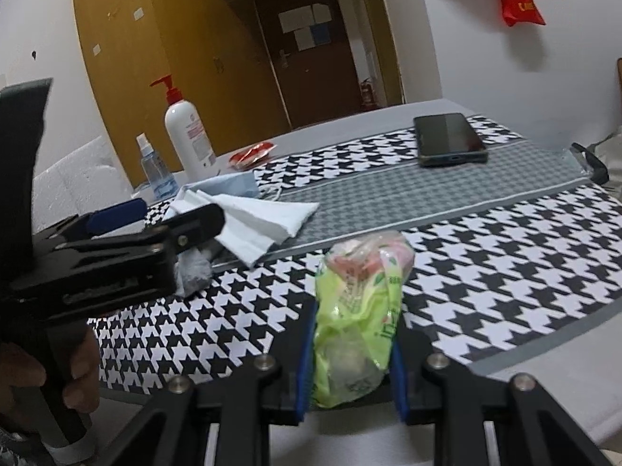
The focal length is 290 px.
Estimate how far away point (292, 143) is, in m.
0.49
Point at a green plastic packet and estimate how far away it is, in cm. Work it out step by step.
Pixel: (359, 313)
Edge pixels: (317, 310), (396, 328)
Span in pixels = √((396 - 317)² + (328 - 310)²) = 81 px
Real span ≈ 3.0 cm
Depth = focal length × real span / span in pixels = 290 × 3.0 / 81 = 10.7 cm
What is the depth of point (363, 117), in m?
0.52
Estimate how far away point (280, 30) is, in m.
3.01
